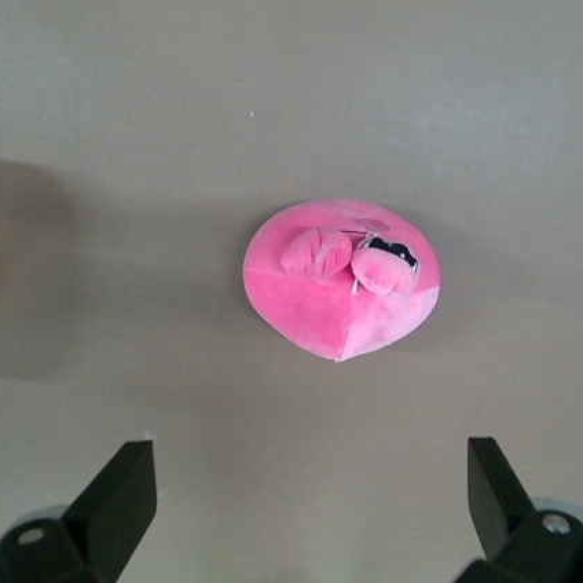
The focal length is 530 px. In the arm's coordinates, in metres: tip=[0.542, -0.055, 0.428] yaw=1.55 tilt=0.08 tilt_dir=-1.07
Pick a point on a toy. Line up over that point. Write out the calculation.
Toy: at (341, 283)
Spot straight below the gripper: (353, 276)
Offset right in the picture ~ -0.010 m
Offset up in the picture ~ -0.006 m
Picture right, in the arm's axes = (cos(yaw), sin(yaw)) = (cos(1.55), sin(1.55)) = (0.021, 1.000)
Picture up, in the arm's axes = (-sin(yaw), cos(yaw)) = (-1.000, 0.021)
Move = offset right * picture right + offset up * picture up = -0.010 * (0.021, 1.000) + (-0.006) * (-1.000, 0.021) = (0.006, -0.010) m
New position = tip + move = (0.542, -0.055) + (0.006, -0.010) = (0.548, -0.065) m
Length of the move = sqrt(0.006**2 + (-0.010)**2) = 0.012 m
Lined up before moving (within 0.02 m)? 0.012 < 0.02, so yes
